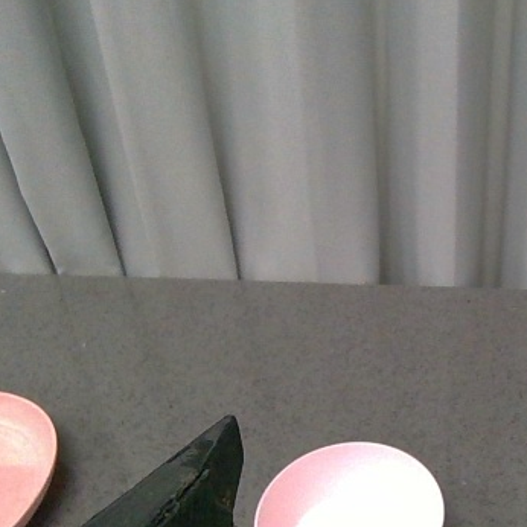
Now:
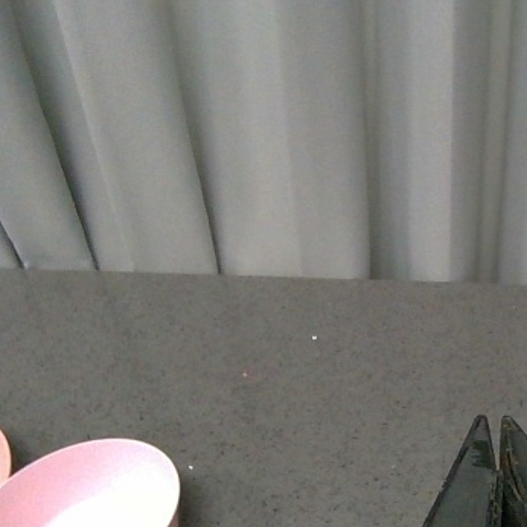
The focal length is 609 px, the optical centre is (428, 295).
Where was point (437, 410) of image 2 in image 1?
[443, 400]
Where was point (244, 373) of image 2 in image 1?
[264, 368]
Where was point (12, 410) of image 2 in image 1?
[53, 399]
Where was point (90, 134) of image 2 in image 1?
[124, 148]
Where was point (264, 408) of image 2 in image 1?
[283, 399]
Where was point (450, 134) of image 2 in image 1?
[454, 148]
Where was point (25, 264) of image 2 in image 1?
[58, 270]
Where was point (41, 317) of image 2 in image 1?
[75, 318]
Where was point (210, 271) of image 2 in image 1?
[231, 277]
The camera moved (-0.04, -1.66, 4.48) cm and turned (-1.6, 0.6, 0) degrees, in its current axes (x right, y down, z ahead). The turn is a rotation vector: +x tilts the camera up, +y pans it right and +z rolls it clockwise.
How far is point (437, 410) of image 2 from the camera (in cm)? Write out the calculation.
Same point in image 1: (443, 400)
Lens distortion: small
With the camera's turn undone = (443, 400) rotated by (1.6, -0.6, 0) degrees = (437, 383)
Disparity in y = 383 - 410 = -27 px
Pixels from centre = 383 - 295 = 88 px
Depth = (focal length * move down - pixels from centre * move ahead) / disparity = (609 * (-1.66) - 88 * 4.48) / (-27) = (-1010.94 - 394.24) / (-27) = -1405.18 / (-27) = 52.0 cm
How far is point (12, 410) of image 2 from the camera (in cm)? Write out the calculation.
Same point in image 1: (53, 399)
Lens distortion: too large to triangulate
Depth by eye ≈ 50.8 cm
